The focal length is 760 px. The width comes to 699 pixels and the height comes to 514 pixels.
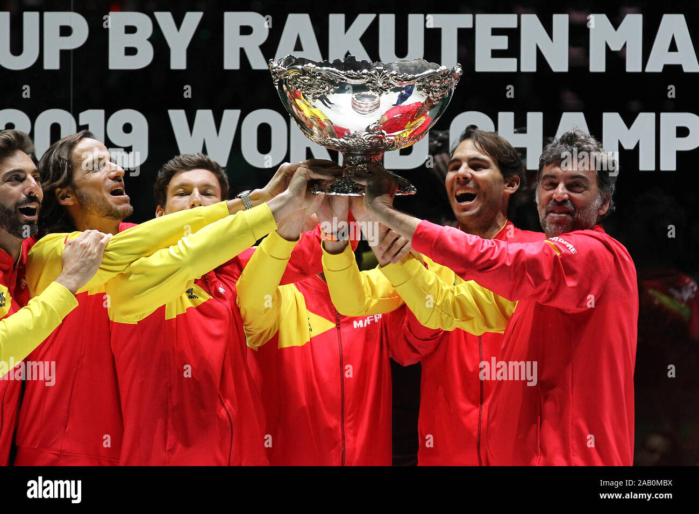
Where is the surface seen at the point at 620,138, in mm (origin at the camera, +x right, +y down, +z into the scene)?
(1628, -710, 4574)

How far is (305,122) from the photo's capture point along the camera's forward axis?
11.4ft

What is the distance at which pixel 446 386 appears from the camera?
4.02m

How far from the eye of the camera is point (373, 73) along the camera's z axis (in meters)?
3.20

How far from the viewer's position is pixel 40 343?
362 cm

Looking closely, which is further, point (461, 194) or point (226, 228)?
point (461, 194)

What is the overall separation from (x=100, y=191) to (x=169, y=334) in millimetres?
857

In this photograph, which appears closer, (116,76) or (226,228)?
(226,228)

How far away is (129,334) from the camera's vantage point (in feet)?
12.0

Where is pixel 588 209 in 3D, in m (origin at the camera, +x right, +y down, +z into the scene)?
(1.14, -0.22, 3.62)

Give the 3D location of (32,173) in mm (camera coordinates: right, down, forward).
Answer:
(-1573, -415, 3775)

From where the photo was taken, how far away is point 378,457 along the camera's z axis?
3988 mm

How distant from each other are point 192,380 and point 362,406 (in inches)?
36.0

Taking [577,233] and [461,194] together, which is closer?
[577,233]

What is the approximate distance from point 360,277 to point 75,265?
137 cm

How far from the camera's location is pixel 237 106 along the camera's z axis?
4574 millimetres

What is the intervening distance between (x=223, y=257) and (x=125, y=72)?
171 centimetres

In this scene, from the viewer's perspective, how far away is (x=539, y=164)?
3.76 metres

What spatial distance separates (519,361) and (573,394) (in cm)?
27

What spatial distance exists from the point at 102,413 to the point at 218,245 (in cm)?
105

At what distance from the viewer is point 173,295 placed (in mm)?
3512
